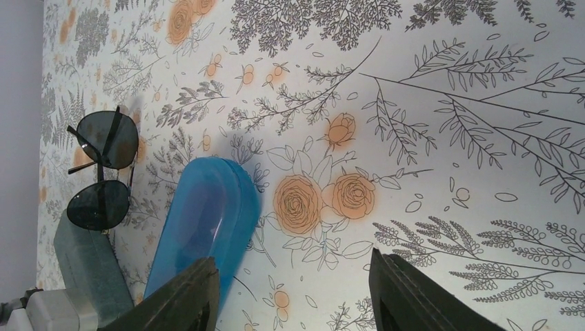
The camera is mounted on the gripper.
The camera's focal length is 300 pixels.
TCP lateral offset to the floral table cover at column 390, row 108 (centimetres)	right: 4.8
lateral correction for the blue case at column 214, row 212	left
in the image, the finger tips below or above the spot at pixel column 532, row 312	above
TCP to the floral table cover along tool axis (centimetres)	8.7
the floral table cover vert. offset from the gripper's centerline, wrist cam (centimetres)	up: 3.2
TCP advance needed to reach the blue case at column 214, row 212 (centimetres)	9.4
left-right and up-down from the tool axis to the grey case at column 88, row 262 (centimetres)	left: 23.5 and down: 16.3
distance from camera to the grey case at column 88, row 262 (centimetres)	32.6
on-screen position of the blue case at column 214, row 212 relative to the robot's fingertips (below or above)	above
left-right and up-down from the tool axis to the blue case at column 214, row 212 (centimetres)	left: 5.8 and down: 4.0
